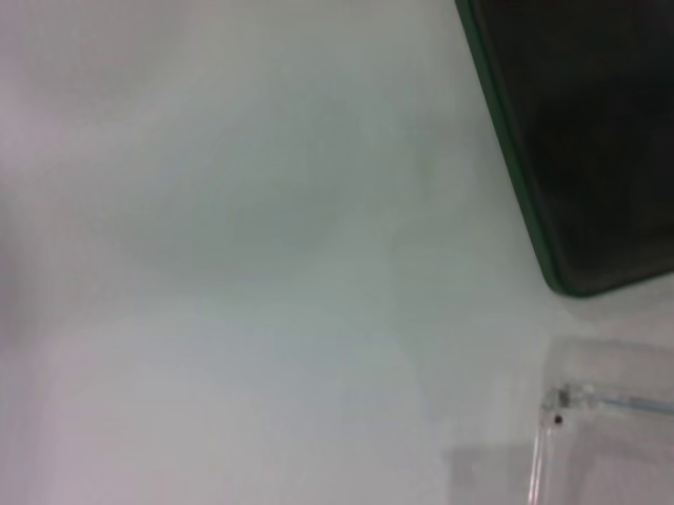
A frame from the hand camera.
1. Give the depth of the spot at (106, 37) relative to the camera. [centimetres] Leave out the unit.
21.3
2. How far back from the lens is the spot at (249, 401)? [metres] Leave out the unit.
0.203
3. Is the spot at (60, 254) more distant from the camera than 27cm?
No
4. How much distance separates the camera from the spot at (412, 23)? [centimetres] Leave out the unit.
21.0
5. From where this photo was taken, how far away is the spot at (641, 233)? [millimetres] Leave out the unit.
196
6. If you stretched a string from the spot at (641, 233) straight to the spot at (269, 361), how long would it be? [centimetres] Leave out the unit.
12.2
